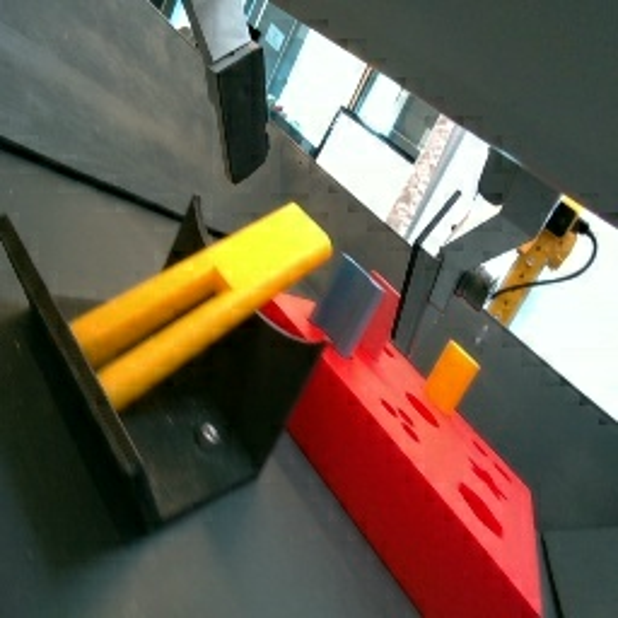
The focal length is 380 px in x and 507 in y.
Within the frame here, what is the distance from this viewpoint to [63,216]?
0.292 meters

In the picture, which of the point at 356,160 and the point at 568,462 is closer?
the point at 568,462

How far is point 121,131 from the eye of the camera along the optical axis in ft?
1.320

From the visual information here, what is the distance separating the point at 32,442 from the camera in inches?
5.78

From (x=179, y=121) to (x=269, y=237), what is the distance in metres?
0.323

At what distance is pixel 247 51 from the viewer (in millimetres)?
138

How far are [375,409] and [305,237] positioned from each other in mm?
99

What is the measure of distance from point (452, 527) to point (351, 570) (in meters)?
0.062

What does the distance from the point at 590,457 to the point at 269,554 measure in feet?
1.628

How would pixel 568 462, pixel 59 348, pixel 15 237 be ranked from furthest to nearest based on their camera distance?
pixel 568 462 → pixel 15 237 → pixel 59 348

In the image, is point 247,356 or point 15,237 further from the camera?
point 247,356

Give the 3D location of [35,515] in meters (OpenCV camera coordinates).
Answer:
(-0.092, 0.054, 0.129)

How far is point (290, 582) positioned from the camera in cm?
17.9

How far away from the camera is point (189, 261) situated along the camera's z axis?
21.0cm

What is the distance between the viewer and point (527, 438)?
1.688ft

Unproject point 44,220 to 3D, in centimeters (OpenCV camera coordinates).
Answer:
(-18.5, -4.8, 26.9)

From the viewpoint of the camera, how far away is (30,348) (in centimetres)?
17.9

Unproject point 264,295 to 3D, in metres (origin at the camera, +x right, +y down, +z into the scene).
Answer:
(-0.021, -0.006, 0.215)

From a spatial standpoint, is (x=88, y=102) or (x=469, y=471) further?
(x=88, y=102)

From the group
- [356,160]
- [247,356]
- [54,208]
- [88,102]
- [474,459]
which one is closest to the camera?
[247,356]

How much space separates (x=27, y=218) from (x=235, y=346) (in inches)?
6.56

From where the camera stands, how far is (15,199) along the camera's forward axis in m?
0.265

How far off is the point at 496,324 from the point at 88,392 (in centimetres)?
56.5
